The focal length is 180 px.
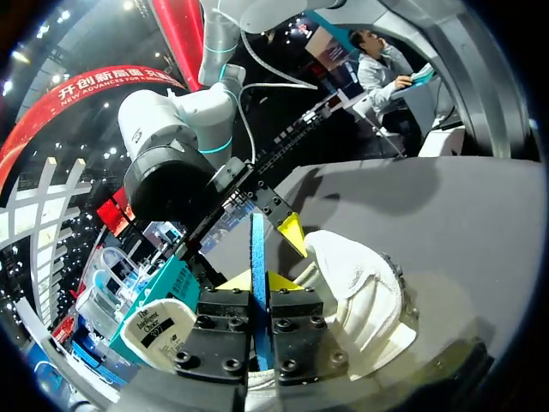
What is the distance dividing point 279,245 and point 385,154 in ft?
5.713

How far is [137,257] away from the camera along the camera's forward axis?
14.447 feet

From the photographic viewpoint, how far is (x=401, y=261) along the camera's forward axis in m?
0.155

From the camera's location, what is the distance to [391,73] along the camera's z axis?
31.52 inches

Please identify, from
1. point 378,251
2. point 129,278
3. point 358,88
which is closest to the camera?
point 378,251

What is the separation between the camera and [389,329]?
78 mm

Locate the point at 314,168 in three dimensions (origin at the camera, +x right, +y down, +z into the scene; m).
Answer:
(0.178, -0.142, 0.678)

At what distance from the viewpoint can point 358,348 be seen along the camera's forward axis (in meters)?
0.074

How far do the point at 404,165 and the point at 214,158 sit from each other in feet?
1.209

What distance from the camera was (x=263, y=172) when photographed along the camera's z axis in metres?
2.303

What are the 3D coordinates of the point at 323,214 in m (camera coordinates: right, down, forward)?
(0.117, 0.018, 0.373)

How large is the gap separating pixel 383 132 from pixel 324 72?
3346 millimetres

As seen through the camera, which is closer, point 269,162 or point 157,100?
point 157,100

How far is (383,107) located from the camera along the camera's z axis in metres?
0.921

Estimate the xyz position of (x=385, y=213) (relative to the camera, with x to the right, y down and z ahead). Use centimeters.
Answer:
(17.4, 1.1, 23.0)

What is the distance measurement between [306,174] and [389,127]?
3.172 feet

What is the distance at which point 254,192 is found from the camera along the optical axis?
16.3 cm

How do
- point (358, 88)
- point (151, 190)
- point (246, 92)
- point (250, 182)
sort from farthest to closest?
point (358, 88) → point (246, 92) → point (250, 182) → point (151, 190)

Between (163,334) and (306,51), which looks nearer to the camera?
(163,334)

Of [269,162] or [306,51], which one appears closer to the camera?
[269,162]

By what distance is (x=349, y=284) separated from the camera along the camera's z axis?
0.081m

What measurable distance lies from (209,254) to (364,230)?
2.490 feet

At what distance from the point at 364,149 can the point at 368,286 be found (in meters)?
2.591
